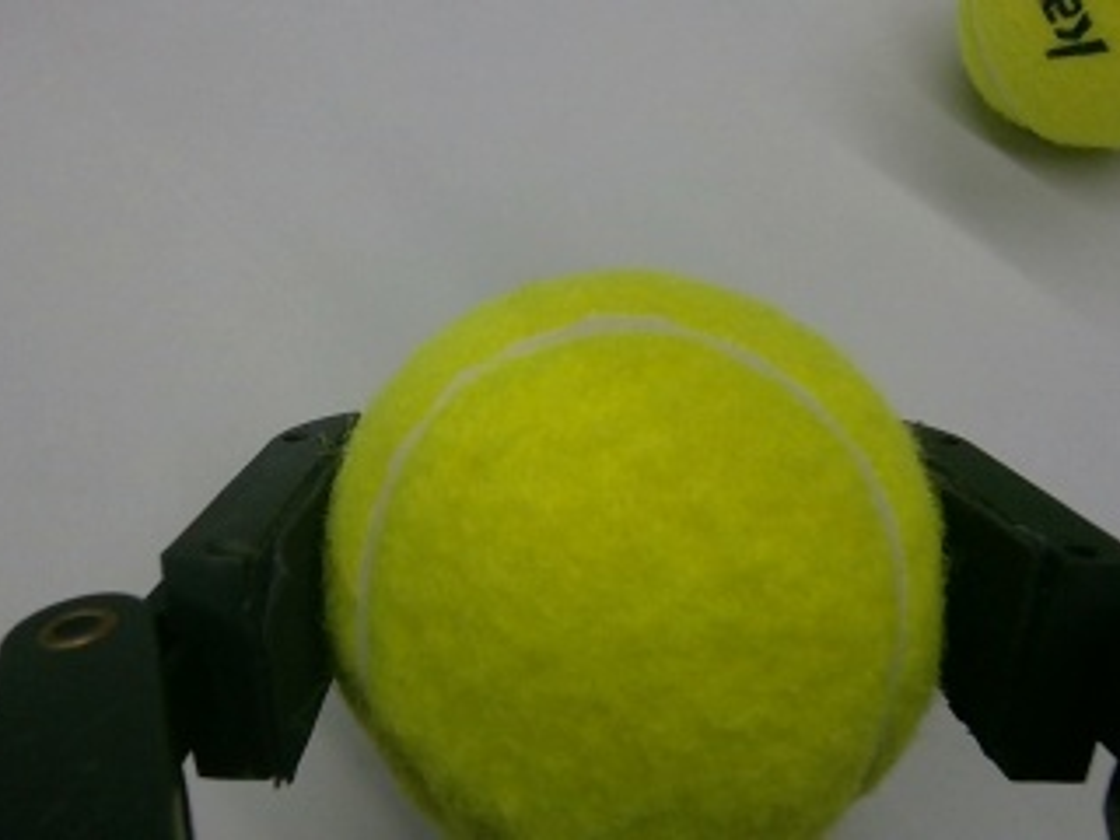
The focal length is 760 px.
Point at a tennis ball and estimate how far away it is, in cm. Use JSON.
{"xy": [635, 530], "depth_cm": 6.0}
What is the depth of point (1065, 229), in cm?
17.3
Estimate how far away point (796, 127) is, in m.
0.183
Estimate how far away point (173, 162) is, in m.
0.174
